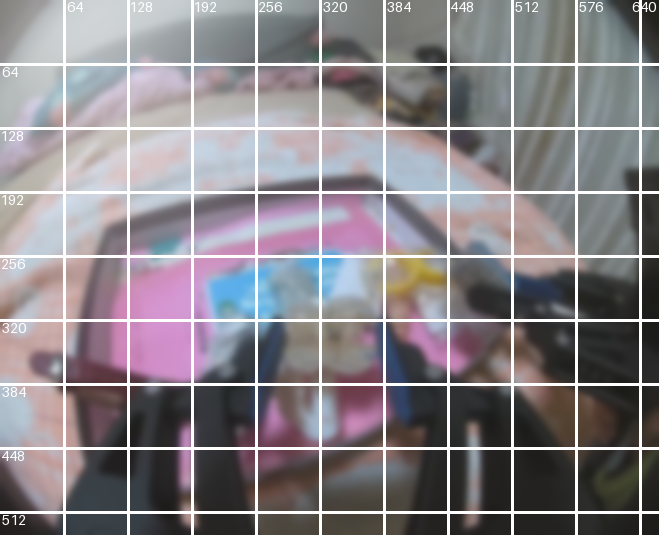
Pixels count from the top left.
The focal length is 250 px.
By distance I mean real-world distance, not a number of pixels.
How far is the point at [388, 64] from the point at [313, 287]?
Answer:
Around 1799 mm, point to point.
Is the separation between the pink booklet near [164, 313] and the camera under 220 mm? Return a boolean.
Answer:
true
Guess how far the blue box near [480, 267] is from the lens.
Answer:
The blue box near [480, 267] sits about 136 mm away.
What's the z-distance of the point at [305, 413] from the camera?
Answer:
Estimated at 107 mm.
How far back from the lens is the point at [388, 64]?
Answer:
I'd say 1294 mm.
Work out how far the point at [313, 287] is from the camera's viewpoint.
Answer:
It's 181 mm away.
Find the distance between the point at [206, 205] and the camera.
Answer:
The point at [206, 205] sits about 224 mm away.
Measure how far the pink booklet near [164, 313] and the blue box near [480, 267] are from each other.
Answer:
The distance is about 223 mm.
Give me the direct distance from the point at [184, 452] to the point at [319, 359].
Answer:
roughly 105 mm
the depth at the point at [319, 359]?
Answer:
111 mm, roughly.
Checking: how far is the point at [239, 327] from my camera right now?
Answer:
I'd say 130 mm.
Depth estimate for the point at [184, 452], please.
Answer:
The camera is 99 mm from the point at [184, 452].
